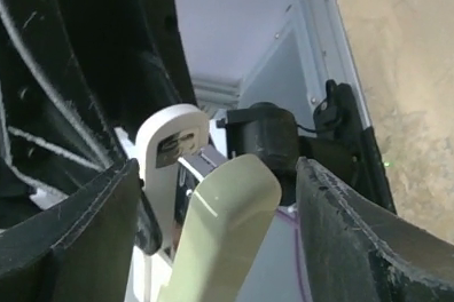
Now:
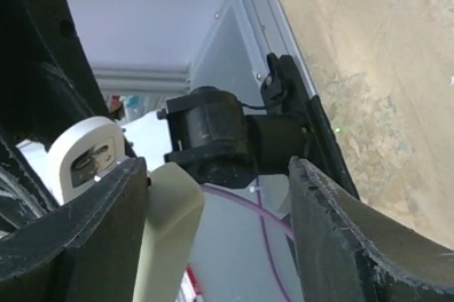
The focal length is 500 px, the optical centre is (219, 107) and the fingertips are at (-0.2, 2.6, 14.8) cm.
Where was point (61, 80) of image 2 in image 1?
[158, 69]
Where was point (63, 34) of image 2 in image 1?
[166, 28]
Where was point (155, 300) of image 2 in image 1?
[214, 295]
